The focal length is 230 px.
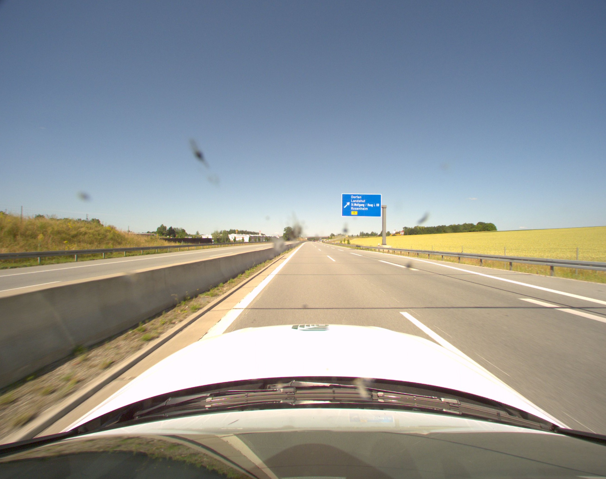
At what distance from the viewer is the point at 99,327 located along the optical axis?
10.8 ft

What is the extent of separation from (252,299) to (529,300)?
703 cm

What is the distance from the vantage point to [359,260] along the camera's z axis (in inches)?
683

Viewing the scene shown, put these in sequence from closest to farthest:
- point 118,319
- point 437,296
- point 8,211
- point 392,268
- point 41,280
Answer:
point 118,319 < point 437,296 < point 41,280 < point 392,268 < point 8,211

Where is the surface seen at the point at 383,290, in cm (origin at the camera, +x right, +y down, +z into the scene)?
(226, 154, 672)

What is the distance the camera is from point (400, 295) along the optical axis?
6141mm

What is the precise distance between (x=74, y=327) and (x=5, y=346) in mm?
660

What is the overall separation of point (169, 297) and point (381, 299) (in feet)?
16.5

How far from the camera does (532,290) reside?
6.81 meters

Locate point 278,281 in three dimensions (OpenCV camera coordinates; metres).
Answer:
(-1.07, 1.59, 8.47)

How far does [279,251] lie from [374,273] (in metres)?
14.7

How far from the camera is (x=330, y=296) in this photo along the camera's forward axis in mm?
6073

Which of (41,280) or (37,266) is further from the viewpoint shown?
(37,266)

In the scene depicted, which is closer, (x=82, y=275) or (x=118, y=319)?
(x=118, y=319)

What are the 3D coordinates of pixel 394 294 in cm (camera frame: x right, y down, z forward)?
(242, 154, 626)

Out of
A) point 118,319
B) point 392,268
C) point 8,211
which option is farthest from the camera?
point 8,211

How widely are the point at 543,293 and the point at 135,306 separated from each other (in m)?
10.0

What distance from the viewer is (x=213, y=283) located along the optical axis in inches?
282

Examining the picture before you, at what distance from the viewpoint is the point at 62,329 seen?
291 cm

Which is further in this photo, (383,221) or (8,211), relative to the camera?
(383,221)

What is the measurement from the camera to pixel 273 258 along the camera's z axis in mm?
18876

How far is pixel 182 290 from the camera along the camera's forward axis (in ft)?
18.2

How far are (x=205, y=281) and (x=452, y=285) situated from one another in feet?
26.0
